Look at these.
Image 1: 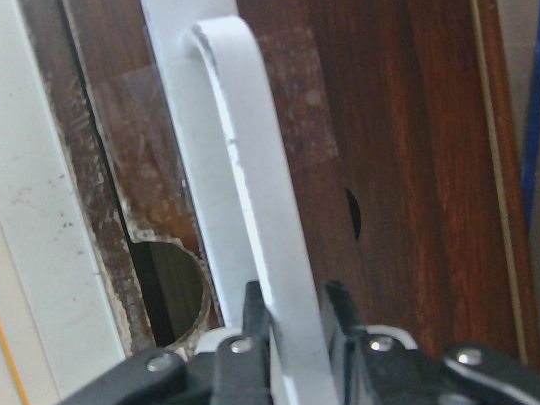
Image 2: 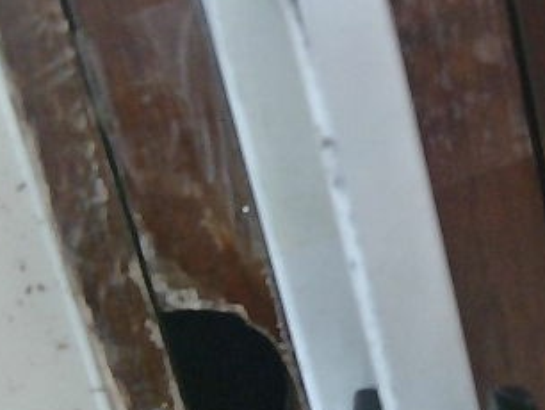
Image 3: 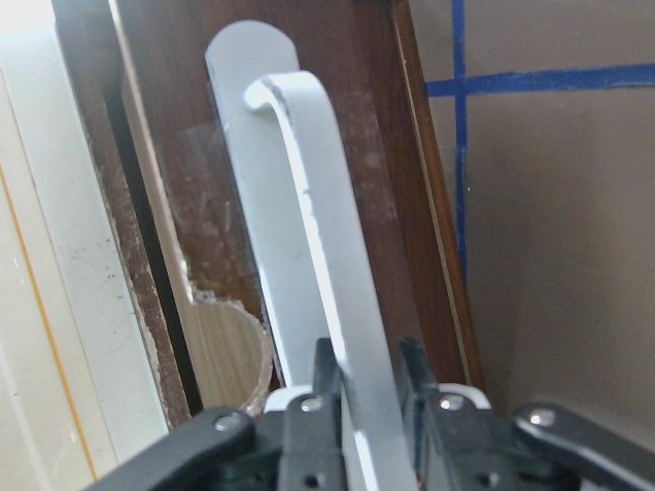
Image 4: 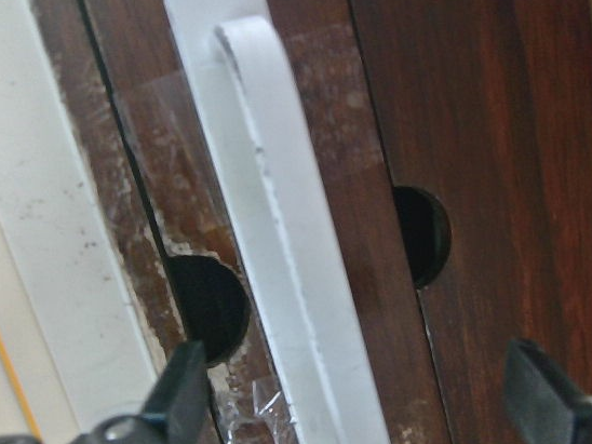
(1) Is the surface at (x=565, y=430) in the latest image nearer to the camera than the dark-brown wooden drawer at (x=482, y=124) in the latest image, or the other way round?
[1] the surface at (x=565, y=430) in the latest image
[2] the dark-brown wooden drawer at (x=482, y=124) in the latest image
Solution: 1
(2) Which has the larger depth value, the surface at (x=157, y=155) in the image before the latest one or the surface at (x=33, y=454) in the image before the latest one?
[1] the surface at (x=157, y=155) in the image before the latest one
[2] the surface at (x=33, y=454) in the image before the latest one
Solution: 2
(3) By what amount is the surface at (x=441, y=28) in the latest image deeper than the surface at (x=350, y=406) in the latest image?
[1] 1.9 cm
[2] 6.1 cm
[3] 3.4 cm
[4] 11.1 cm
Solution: 3
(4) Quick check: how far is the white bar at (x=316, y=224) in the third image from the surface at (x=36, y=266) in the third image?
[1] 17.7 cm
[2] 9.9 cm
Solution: 1
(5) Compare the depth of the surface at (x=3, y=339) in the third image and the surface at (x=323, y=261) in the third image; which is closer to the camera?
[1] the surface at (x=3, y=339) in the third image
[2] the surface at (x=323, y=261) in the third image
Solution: 2
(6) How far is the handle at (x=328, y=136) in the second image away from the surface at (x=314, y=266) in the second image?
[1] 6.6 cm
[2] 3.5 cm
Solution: 2
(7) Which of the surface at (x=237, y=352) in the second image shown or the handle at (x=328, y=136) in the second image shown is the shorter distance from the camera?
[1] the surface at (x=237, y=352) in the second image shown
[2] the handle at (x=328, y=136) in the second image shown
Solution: 2
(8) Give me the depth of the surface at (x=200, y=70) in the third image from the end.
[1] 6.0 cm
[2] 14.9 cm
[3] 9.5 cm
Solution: 2
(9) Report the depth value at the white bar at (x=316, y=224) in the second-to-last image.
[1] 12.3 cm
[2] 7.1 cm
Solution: 1
